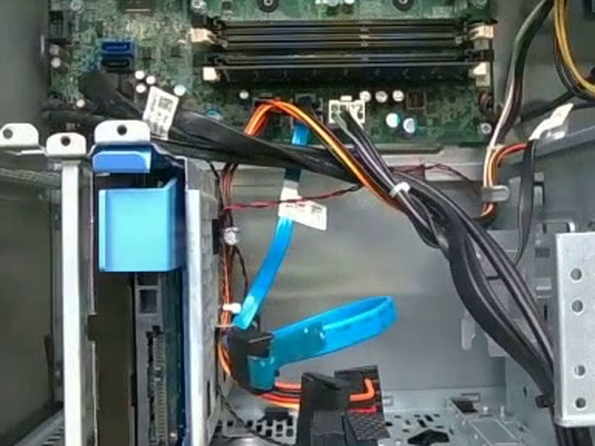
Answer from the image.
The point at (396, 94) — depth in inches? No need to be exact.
The point at (396, 94) has a depth from the camera of 13 inches.
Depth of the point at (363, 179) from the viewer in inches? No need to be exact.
From the lens, the point at (363, 179) is about 11 inches away.
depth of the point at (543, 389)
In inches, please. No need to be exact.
Seen from the camera, the point at (543, 389) lies at a depth of 9 inches.
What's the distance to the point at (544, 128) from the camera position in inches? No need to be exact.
The distance from the camera to the point at (544, 128) comes out to 10 inches.
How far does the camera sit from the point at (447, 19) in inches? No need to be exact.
The estimated depth of the point at (447, 19) from the camera is 13 inches.
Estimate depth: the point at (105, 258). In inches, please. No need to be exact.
In this image, the depth of the point at (105, 258) is roughly 8 inches.
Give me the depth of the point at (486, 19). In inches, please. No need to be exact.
The range from the camera to the point at (486, 19) is 13 inches.
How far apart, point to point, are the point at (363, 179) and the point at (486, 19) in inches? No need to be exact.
Taking depth into account, the point at (363, 179) and the point at (486, 19) are 5 inches apart.
